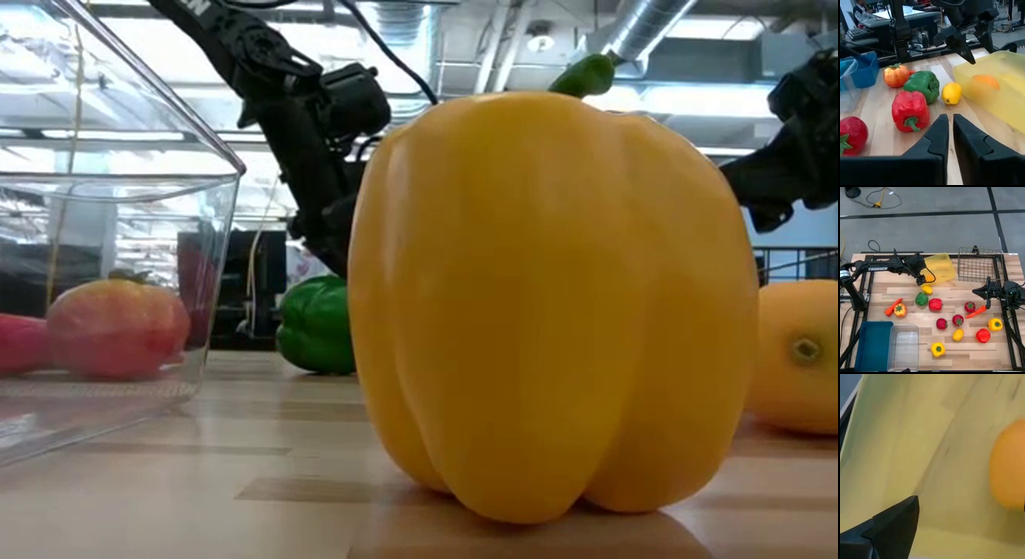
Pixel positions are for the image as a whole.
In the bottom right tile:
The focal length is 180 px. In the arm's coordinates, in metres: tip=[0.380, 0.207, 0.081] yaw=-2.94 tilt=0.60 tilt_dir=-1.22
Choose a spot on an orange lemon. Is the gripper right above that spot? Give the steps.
Orange lemon: at (1023, 463)
Where the gripper would land: (973, 510)
Offset right in the picture ≈ 0.041 m
Offset up in the picture ≈ 0.035 m
Picture right, in the arm's axes = (cos(yaw), sin(yaw)) = (cos(-2.94), sin(-2.94)) = (-0.980, -0.200)
Picture up, in the arm's axes = (-sin(yaw), cos(yaw)) = (0.200, -0.980)
Move = offset right * picture right + offset up * picture up = 0.041 * (-0.980, -0.200) + 0.035 * (0.200, -0.980) = (-0.033, -0.043) m
New position = tip + move = (0.380, 0.207) + (-0.033, -0.043) = (0.347, 0.164) m
Distance to move = sqrt((-0.033)^2 + (-0.043)^2) = 0.054 m
Lined up (within 0.02 m)? 0.054 >= 0.02, so no
